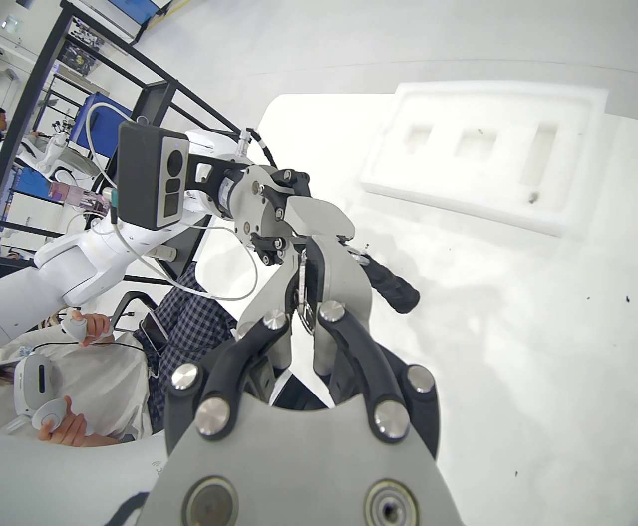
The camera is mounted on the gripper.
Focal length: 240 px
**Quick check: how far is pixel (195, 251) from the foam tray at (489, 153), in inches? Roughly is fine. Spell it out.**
Forty-two inches

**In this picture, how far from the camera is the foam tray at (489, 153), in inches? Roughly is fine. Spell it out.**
Thirteen inches

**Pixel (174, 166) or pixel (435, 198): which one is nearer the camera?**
Pixel (174, 166)

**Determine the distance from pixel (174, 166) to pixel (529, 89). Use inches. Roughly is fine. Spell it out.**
Nineteen inches

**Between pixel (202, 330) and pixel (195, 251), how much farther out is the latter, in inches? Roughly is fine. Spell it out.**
Fourteen inches

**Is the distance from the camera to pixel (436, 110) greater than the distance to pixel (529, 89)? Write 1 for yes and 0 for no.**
1

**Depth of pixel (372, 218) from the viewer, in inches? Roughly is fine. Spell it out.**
Eighteen inches

